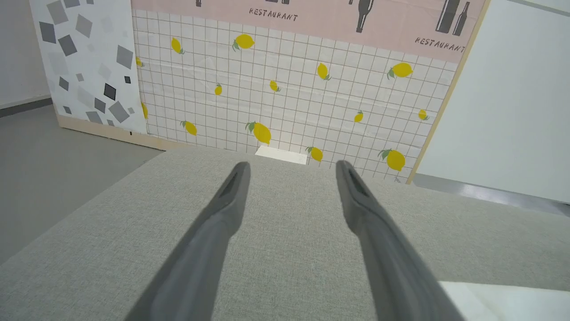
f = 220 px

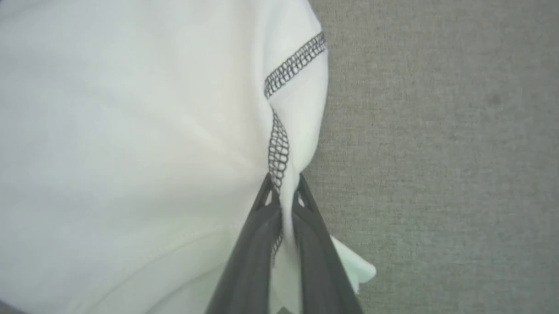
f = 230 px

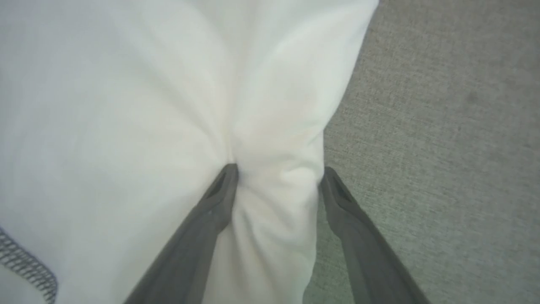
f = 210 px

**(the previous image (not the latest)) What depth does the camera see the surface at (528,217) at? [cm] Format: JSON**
{"result_cm": 11.8}

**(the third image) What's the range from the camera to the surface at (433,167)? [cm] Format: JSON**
{"result_cm": 9.9}

